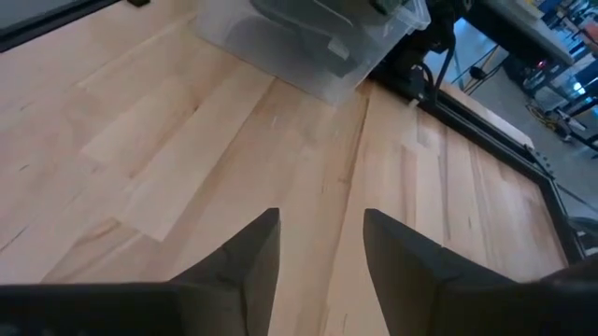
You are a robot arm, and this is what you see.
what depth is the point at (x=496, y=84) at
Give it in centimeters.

365.6 cm.

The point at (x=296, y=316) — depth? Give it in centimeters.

23.6 cm.

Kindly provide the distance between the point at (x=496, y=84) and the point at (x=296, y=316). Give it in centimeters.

435.7 cm.

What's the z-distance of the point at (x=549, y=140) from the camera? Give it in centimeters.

334.2 cm.

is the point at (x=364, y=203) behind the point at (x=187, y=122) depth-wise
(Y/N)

Y.

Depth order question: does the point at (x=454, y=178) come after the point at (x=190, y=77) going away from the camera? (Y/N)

Y.

